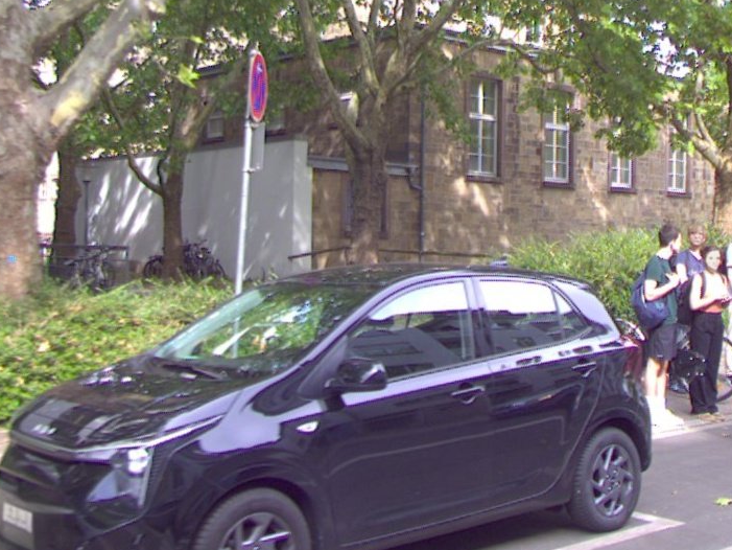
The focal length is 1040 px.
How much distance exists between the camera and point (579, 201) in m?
35.4

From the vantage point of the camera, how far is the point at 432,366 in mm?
5700

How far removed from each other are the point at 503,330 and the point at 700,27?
9.67m

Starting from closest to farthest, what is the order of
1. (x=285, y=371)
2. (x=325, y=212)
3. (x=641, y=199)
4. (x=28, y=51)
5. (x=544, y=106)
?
(x=285, y=371), (x=28, y=51), (x=325, y=212), (x=544, y=106), (x=641, y=199)

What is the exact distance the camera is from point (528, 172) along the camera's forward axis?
111ft

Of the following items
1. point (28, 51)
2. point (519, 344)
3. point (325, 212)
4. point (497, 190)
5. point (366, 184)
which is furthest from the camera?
point (497, 190)

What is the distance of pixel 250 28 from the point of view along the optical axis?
971 inches

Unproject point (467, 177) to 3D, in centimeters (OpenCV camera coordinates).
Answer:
(319, -294, 3201)

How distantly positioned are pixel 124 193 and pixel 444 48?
1435 centimetres

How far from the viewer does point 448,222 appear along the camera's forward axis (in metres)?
31.6

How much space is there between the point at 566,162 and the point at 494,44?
17.2ft

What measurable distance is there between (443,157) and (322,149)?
15.1ft

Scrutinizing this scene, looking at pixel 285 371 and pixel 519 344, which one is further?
pixel 519 344

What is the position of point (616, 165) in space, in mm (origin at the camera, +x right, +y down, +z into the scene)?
(9008, -3754, 36652)

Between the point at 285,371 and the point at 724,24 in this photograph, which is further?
the point at 724,24

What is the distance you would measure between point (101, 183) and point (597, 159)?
17.5 metres

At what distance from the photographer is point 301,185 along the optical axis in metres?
27.8

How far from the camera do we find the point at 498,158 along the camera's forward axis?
33122mm

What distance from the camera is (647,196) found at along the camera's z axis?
37.9 meters

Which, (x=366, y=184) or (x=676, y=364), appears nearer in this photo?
(x=676, y=364)

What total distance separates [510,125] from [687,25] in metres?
18.9

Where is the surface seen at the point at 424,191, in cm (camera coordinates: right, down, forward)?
(178, -237, 3069)

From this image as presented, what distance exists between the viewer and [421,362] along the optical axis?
19.4 feet
